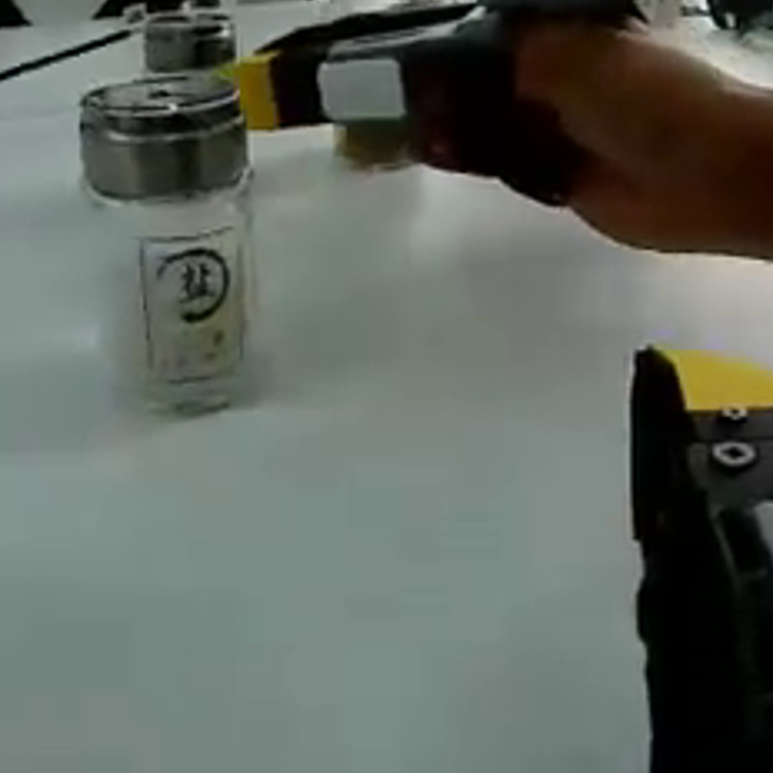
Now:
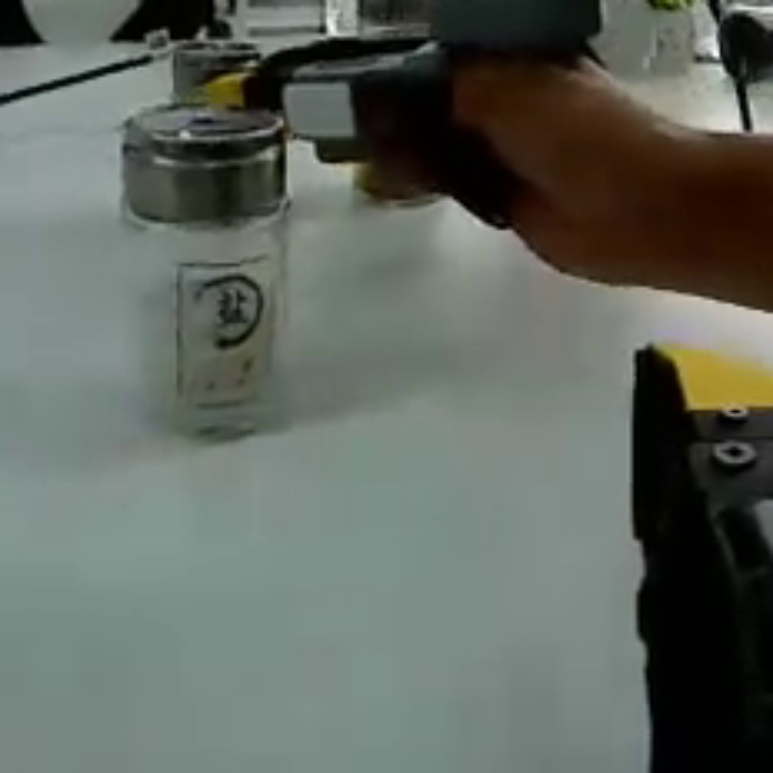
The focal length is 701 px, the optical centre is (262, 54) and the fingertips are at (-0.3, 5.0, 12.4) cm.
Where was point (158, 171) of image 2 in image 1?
[116, 147]
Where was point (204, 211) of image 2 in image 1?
[166, 185]
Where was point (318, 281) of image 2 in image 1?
[289, 252]
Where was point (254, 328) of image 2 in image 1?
[222, 301]
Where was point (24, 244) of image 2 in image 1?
[4, 227]
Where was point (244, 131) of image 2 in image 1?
[200, 102]
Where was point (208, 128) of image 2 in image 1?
[165, 101]
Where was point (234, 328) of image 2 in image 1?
[200, 302]
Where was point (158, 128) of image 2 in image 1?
[114, 103]
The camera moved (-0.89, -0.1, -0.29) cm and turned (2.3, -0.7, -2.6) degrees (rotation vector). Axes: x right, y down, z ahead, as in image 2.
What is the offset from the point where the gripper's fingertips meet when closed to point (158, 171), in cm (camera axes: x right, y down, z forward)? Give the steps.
Same point in image 1: (116, 147)
Lens distortion: small
Without the rotation = (116, 147) rotated by (-2.3, 0.7, 2.6) degrees = (119, 169)
Disparity in x = 119 - 158 = -39 px
Pixels from centre = 119 - 262 = -143 px
Depth = (focal length · move right - pixels from centre · move ahead) / disparity = (701 · (-0.89) - (-143) · (-0.29)) / (-39) = (-623.89 - 41.47) / (-39) = -665.36 / (-39) = 17.1 cm
Right of the camera = (x - centre x) · depth / focal length = (158 - 262) · 17.1 / 701 = -2.5 cm
Down from the camera = (y - centre y) · depth / focal length = (171 - 54) · 17.1 / 701 = 2.9 cm
Offset = (right, down, depth) - fingertips = (-2.5, 2.9, 17.1) - (-0.3, 5.0, 12.4) = (-2.2, -2.1, 4.7) cm
Is that point where the fingertips would close? no
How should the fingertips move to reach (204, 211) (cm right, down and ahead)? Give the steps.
Same point in image 1: (166, 185)
Lens distortion: small
Without the rotation = (166, 185) rotated by (-2.3, 0.7, 2.6) degrees = (167, 210)
Disparity in x = 167 - 204 = -37 px
Pixels from centre = 167 - 262 = -95 px
Depth = (focal length · move right - pixels from centre · move ahead) / disparity = (701 · (-0.89) - (-95) · (-0.29)) / (-37) = (-623.89 - 27.55) / (-37) = -651.44 / (-37) = 17.6 cm
Right of the camera = (x - centre x) · depth / focal length = (204 - 262) · 17.6 / 701 = -1.5 cm
Down from the camera = (y - centre y) · depth / focal length = (211 - 54) · 17.6 / 701 = 3.9 cm
Offset = (right, down, depth) - fingertips = (-1.5, 3.9, 17.6) - (-0.3, 5.0, 12.4) = (-1.2, -1.1, 5.2) cm
Is that point where the fingertips would close? no
